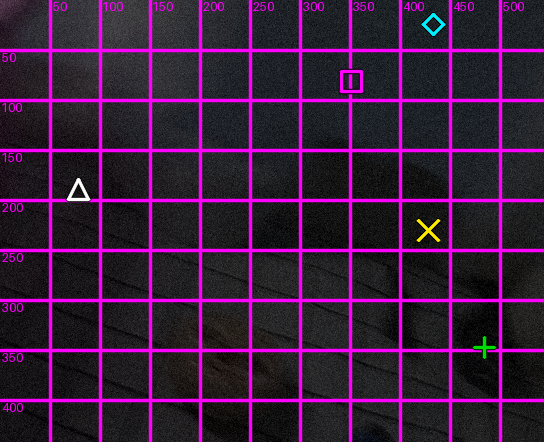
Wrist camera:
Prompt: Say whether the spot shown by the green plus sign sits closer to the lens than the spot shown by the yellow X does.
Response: Yes.

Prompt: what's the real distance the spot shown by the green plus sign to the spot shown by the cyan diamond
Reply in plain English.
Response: Straight-line distance, the spot shown by the green plus sign to the spot shown by the cyan diamond: 0.249 meters.

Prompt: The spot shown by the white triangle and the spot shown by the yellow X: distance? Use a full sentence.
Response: The spot shown by the yellow X lies at a distance from the spot shown by the white triangle of about 0.317 meters.

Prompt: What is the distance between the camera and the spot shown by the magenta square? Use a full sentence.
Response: The spot shown by the magenta square is at a depth of 0.369 meters.

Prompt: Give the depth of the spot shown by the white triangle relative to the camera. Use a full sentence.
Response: The spot shown by the white triangle lies at roughly 0.394 meters from the camera.

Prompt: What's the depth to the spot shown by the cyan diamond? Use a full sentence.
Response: The distance from the camera to the spot shown by the cyan diamond is 0.334 meters.

